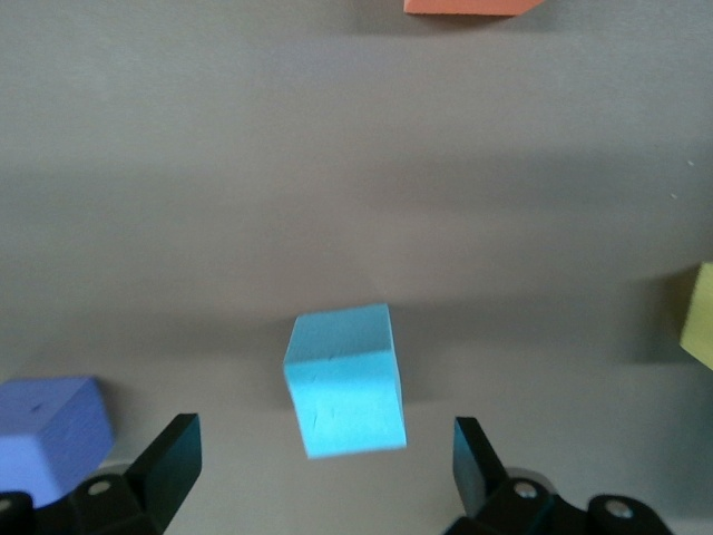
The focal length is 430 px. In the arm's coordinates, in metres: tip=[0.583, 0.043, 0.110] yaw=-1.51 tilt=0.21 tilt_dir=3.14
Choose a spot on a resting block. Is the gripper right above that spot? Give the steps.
Resting block: at (340, 359)
Where the gripper would land: (341, 317)
Error right in the image ≈ 0.002 m
Error up in the image ≈ -0.005 m
Image right, in the arm's axes = (cos(yaw), sin(yaw)) = (cos(-1.51), sin(-1.51)) = (0.061, -0.998)
Image up, in the arm's axes = (-sin(yaw), cos(yaw)) = (0.998, 0.061)
Move = error right * image right + error up * image up = 0.002 * (0.061, -0.998) + (-0.005) * (0.998, 0.061) = (-0.005, -0.002) m
New position = tip + move = (0.583, 0.043) + (-0.005, -0.002) = (0.578, 0.041) m
Length of the move = sqrt((-0.005)^2 + (-0.002)^2) = 0.005 m
Lined up (within 0.02 m)? 0.005 < 0.02, so yes
